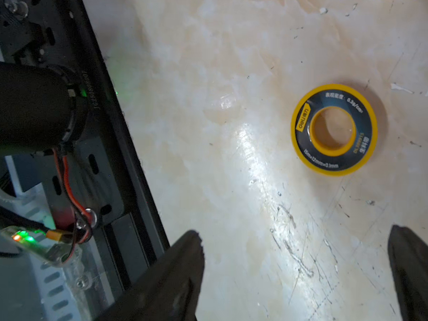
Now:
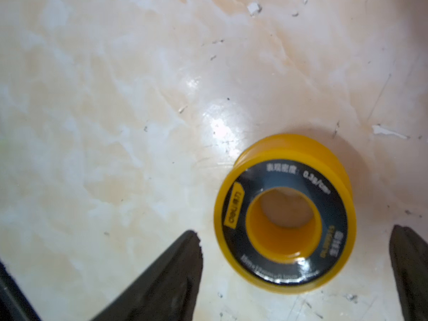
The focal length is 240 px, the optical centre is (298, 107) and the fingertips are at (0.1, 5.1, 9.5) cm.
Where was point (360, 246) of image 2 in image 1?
[379, 162]
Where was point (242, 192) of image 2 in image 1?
[309, 109]
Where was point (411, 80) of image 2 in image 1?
[416, 57]
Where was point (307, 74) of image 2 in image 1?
[351, 49]
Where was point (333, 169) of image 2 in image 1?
[365, 100]
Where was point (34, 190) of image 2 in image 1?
[170, 111]
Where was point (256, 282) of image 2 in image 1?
[310, 166]
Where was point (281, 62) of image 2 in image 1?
[336, 42]
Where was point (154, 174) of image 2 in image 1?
[248, 106]
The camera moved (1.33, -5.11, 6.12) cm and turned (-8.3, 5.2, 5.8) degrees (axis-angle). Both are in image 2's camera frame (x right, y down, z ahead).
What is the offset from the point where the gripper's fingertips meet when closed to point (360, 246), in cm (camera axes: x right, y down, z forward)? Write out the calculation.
In image 1: (379, 162)
Lens distortion: small
With the camera's turn undone = (379, 162) rotated by (8.3, -5.2, -5.8) degrees = (357, 118)
Parallax in y = 118 - 246 = -128 px
Pixels from centre = 118 - 107 = 11 px
Depth = (focal length * move down - pixels from centre * move ahead) / parallax = (240 * (-5.11) - 11 * 6.12) / (-128) = (-1226.4 - 67.32) / (-128) = -1293.72 / (-128) = 10.1 cm
Right of the camera ≈ 2.7 cm
Down from the camera ≈ 5.4 cm
Offset = (right, down, depth) - fingertips = (2.7, 5.4, 10.1) - (0.1, 5.1, 9.5) = (2.6, 0.3, 0.6) cm
If I closed now, would that point be between the fingertips? maybe
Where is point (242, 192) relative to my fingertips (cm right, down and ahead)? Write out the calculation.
In image 1: (309, 109)
Lens distortion: small
With the camera's turn undone = (309, 109) rotated by (8.3, -5.2, -5.8) degrees = (286, 74)
Parallax in y = 74 - 192 = -118 px
Pixels from centre = 74 - 107 = -33 px
Depth = (focal length * move down - pixels from centre * move ahead) / parallax = (240 * (-5.11) - (-33) * 6.12) / (-118) = (-1226.4 - (-201.96)) / (-118) = -1024.44 / (-118) = 8.7 cm
Right of the camera ≈ -2.0 cm
Down from the camera ≈ 2.9 cm
Offset = (right, down, depth) - fingertips = (-2.0, 2.9, 8.7) - (0.1, 5.1, 9.5) = (-2.1, -2.2, -0.8) cm
If I closed now, would that point be between the fingertips? no
